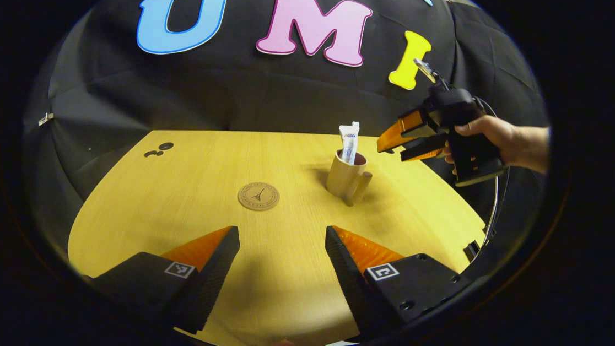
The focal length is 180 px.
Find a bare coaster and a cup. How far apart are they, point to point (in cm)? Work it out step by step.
Bare coaster: pixel (258, 195), depth ~ 36.8 cm
Cup: pixel (345, 176), depth ~ 36.2 cm
Gap in the image plane ~ 19.2 cm
Depth gap = 36.8 - 36.2 = 0.6 cm
Distance = sqrt(gap in the image plane**2 + depth gap**2) = sqrt(19.2**2 + 0.6**2) = 19.2 cm
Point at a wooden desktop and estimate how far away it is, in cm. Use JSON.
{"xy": [164, 207], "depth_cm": 28.5}
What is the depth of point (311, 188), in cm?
40.6
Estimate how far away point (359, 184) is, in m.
0.337
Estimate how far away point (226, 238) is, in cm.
11.6
